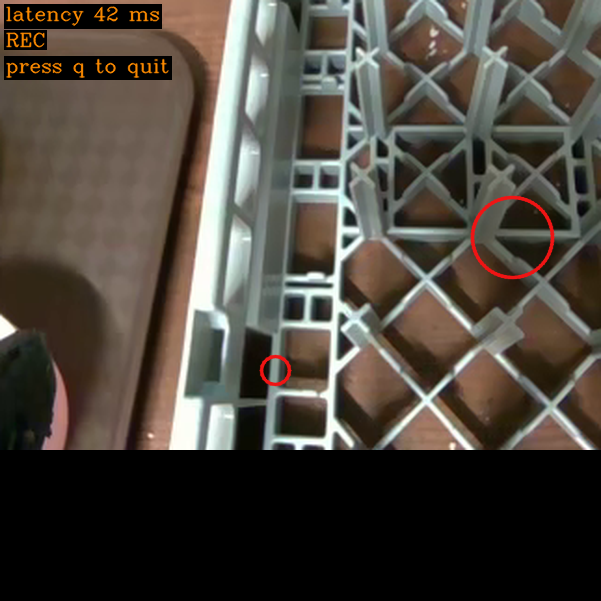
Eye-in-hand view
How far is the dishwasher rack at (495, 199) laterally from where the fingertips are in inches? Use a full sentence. The off-center distance of the dishwasher rack at (495, 199) from the gripper centerline is 2.5 in right.
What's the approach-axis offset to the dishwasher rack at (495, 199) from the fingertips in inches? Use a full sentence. Measured along the approach axis, the fingertips are short of the dishwasher rack at (495, 199) by 5.7 in.
